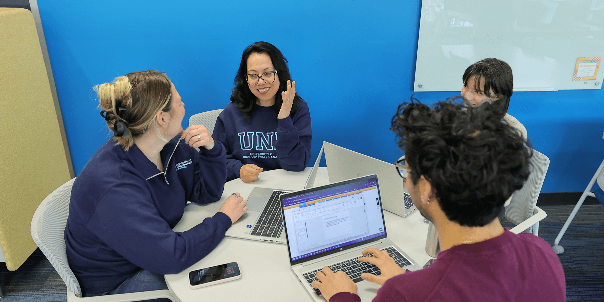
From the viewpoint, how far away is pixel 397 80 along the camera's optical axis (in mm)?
2654

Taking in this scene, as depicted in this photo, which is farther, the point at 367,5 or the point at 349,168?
the point at 367,5

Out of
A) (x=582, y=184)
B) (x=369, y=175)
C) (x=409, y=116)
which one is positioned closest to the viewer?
(x=409, y=116)

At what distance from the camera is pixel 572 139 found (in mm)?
2828

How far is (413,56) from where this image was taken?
102 inches

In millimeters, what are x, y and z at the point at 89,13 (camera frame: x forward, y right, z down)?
(2414, -1457, -941)

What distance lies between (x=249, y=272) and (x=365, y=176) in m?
0.50

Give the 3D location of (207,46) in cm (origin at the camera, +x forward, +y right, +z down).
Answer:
(253, -68, -75)

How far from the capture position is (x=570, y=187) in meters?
3.00

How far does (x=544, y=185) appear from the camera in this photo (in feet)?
9.84

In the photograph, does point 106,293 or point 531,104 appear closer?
point 106,293

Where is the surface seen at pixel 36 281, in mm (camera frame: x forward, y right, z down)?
(2176, -1642, 807)

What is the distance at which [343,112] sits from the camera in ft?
9.02

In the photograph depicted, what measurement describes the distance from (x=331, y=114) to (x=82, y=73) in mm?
1846

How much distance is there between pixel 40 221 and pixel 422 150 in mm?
1264

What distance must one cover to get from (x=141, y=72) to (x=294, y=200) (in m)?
0.71

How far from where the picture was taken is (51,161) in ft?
7.93

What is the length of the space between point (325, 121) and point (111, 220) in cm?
189

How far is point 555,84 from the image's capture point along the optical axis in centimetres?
264

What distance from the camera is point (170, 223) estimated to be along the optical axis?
144cm

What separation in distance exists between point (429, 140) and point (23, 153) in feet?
7.79

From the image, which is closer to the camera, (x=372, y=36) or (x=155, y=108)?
(x=155, y=108)

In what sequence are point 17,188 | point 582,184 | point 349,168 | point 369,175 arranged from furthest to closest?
point 582,184 > point 17,188 > point 349,168 > point 369,175
